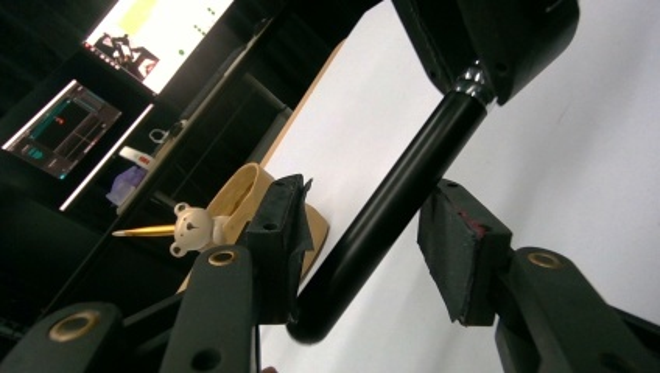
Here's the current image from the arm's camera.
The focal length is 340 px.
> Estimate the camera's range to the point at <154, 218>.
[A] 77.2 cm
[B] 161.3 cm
B
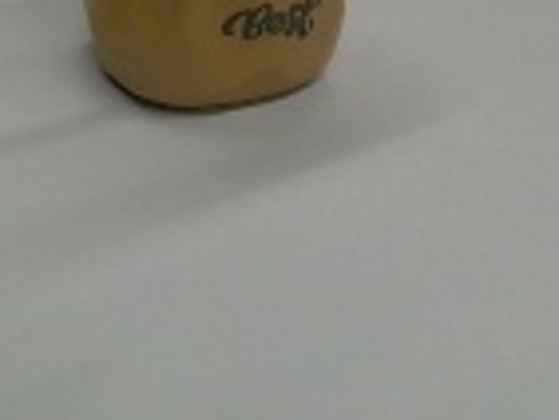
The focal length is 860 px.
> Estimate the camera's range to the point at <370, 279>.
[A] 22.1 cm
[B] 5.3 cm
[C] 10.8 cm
A
